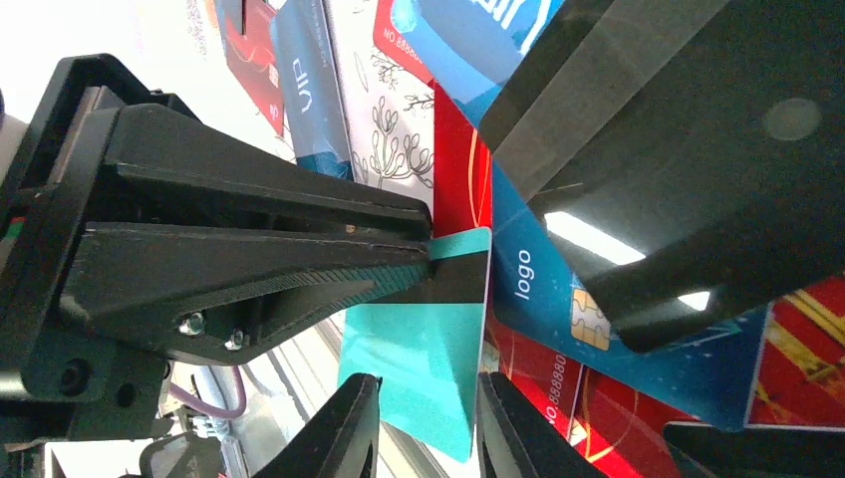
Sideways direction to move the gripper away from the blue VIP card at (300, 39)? right
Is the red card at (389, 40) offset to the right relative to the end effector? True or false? false
